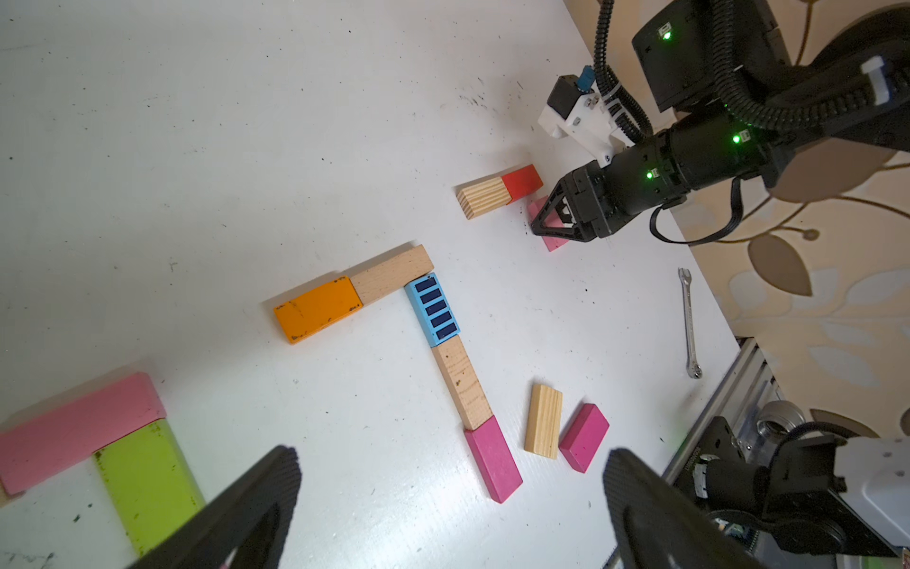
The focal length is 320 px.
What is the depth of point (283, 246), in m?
0.254
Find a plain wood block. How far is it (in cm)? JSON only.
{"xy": [450, 354], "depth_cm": 28.0}
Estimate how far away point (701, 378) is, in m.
0.464
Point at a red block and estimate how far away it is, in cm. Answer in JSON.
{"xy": [523, 182], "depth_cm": 38.1}
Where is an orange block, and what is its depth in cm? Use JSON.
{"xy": [304, 315], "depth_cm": 23.5}
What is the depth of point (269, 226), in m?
0.253
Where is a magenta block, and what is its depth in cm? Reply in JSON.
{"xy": [579, 445], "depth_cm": 31.7}
